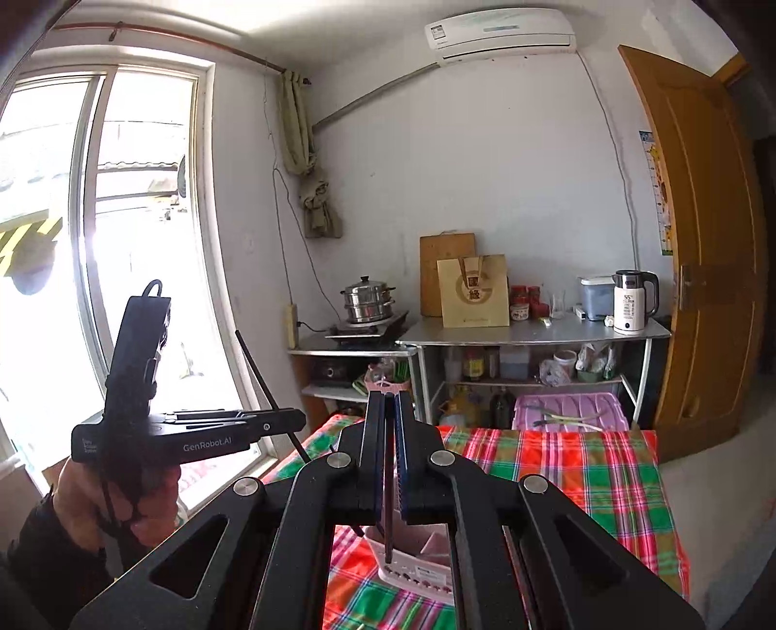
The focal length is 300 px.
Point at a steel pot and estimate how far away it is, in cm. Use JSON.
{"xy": [367, 298], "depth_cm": 148.3}
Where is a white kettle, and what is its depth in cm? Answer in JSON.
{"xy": [631, 313], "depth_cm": 84.9}
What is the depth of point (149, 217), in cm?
216.4
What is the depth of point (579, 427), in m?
1.015
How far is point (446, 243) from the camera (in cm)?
152.9
